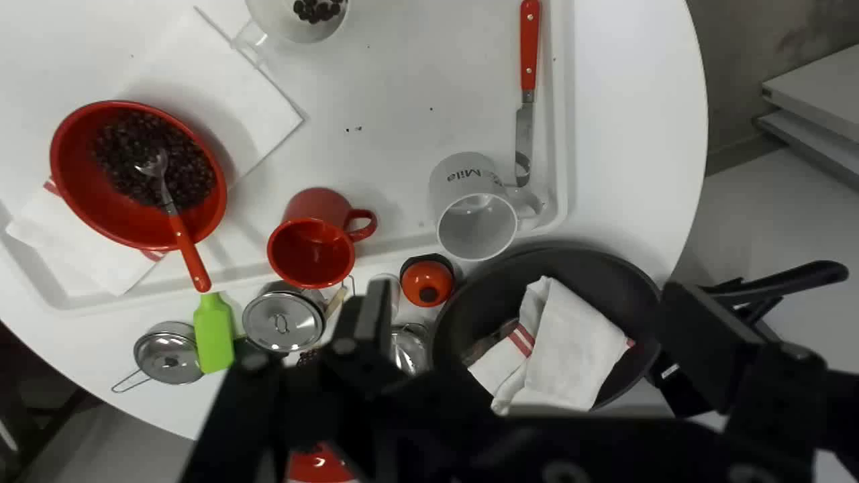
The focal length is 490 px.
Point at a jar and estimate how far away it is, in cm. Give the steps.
Position in the image: (288, 24)
Edges: (256, 21), (342, 21)
Span in pixels = 342 - 256 = 86 px
Actual span ≈ 8.0 cm
Distance = focal length · actual span / span in pixels = 490 · 8.0 / 86 = 45.6 cm
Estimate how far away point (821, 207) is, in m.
1.03
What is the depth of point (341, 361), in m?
0.11
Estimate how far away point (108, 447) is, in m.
1.07
